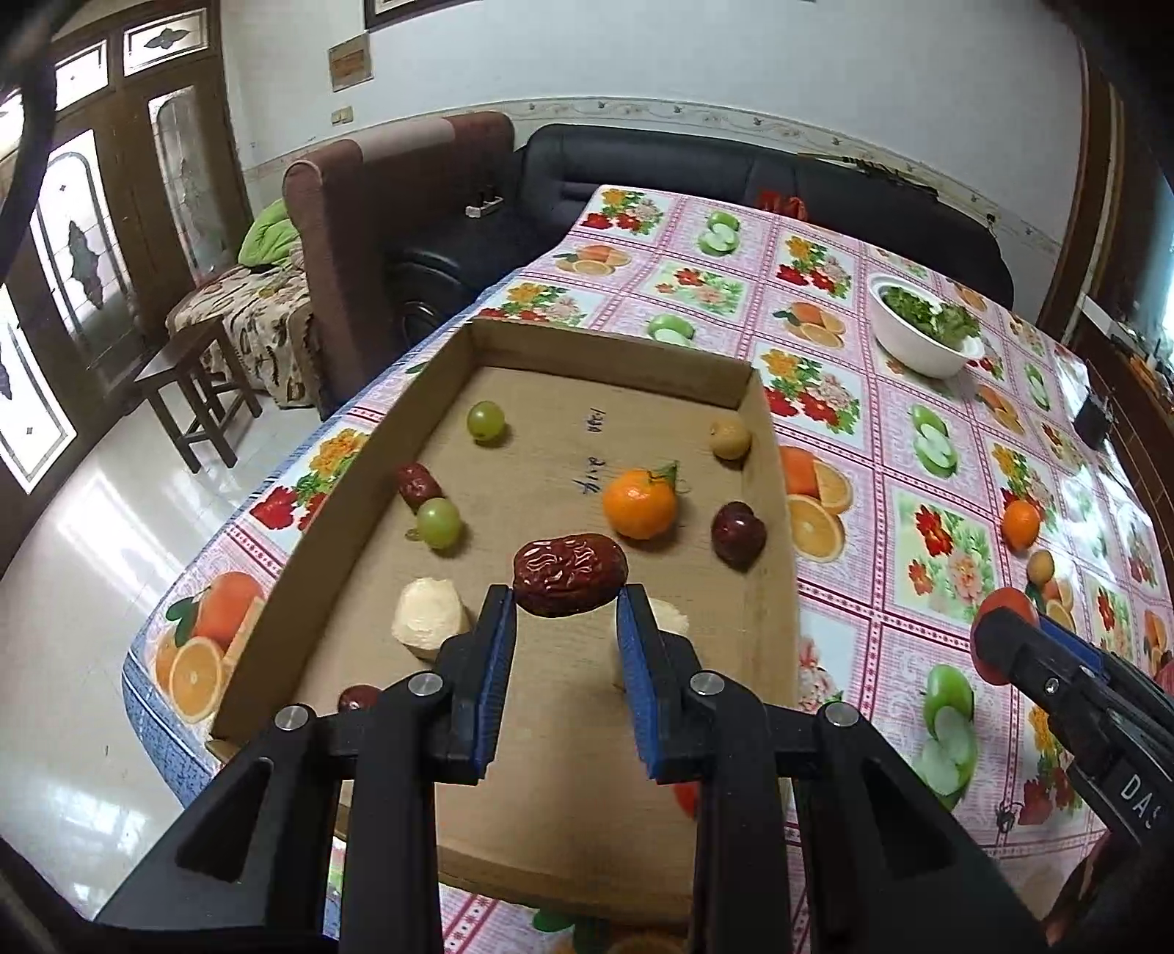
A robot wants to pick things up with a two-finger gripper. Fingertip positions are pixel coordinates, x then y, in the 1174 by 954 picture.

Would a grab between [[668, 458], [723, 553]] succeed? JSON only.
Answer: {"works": false, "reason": "slips"}

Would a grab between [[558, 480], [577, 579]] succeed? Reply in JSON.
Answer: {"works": false, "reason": "misses"}

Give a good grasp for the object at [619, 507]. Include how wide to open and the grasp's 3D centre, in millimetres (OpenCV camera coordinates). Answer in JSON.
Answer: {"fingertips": [[583, 519], [689, 509]], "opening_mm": 55, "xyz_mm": [37, 17, 225]}

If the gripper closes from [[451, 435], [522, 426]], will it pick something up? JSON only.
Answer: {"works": true}

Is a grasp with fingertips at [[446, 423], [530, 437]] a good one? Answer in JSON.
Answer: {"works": true}

